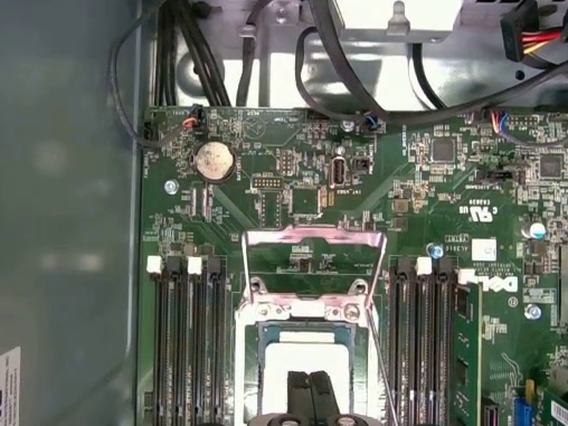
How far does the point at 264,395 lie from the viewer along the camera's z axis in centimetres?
22.9

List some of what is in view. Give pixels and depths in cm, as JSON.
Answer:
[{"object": "green board", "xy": [428, 186], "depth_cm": 23.8}]

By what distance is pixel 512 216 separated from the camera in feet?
0.777

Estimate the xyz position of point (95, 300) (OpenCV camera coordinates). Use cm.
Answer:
(-8.2, 3.8, 19.3)

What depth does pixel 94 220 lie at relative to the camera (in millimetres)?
189

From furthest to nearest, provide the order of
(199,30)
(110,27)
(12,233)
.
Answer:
1. (199,30)
2. (110,27)
3. (12,233)

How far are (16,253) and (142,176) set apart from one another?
0.112m

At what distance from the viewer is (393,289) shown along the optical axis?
23.5 centimetres

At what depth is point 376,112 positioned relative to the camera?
210mm

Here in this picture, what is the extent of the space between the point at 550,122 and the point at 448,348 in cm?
13.3

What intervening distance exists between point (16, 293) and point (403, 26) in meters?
0.157

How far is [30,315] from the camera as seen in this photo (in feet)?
0.466

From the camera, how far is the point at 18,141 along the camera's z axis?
0.132 meters

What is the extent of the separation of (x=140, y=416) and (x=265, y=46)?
21.6 cm

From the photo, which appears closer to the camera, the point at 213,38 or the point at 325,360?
the point at 325,360

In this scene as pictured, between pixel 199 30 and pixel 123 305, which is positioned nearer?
pixel 123 305

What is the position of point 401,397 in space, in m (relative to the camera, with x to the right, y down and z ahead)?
(0.062, 0.097, 0.235)

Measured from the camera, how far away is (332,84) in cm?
25.1
